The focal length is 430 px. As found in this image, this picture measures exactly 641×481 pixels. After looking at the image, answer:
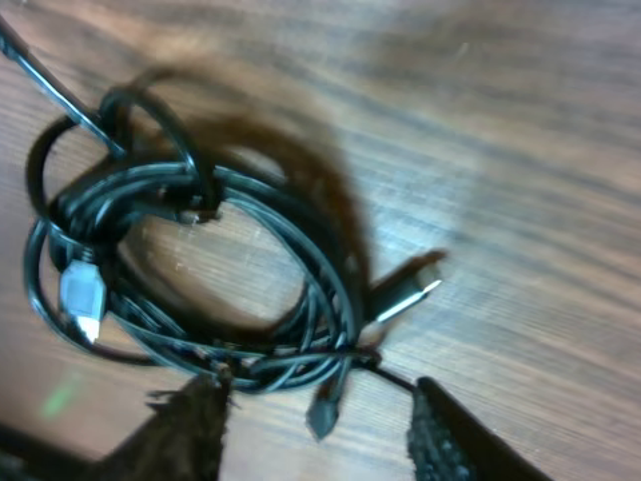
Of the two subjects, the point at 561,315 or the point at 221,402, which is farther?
the point at 561,315

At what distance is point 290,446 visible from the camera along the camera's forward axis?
0.246 m

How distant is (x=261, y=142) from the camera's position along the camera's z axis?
0.141m

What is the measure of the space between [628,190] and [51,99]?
189 millimetres

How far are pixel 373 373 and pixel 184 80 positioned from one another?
137 mm

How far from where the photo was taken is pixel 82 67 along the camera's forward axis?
145 mm

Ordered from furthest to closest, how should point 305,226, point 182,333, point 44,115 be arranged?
point 182,333 → point 44,115 → point 305,226

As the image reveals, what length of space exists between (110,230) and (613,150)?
6.24 inches

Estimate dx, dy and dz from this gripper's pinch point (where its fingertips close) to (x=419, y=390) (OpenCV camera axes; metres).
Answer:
(0.020, -0.003, -0.005)

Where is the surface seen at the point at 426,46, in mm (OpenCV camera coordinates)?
(27, -50, 110)

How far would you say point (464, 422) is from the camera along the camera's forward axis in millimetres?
70

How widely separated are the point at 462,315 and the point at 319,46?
0.336 feet

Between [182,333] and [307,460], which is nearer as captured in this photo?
[182,333]

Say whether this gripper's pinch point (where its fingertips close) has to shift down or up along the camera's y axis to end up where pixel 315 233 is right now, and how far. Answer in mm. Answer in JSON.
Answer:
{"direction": "up", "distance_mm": 37}

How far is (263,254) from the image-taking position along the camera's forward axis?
168mm

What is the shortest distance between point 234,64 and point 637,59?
0.340 ft

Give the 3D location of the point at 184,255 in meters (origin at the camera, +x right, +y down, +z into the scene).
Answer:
(-0.057, 0.006, 0.182)

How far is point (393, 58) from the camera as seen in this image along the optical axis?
4.49 inches

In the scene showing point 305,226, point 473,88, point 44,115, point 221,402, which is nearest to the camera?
point 221,402

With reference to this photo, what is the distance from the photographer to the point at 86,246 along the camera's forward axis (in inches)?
5.98

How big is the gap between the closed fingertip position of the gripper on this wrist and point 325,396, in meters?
0.114

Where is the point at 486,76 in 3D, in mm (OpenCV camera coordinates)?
(43, -42, 110)

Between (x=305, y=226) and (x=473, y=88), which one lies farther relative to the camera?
(x=305, y=226)

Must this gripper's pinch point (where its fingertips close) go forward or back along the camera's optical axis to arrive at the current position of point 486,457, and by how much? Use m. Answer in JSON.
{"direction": "back", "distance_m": 0.035}

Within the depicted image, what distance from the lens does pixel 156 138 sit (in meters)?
0.151

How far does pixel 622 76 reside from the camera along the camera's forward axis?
0.331 feet

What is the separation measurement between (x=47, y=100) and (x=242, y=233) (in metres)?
0.086
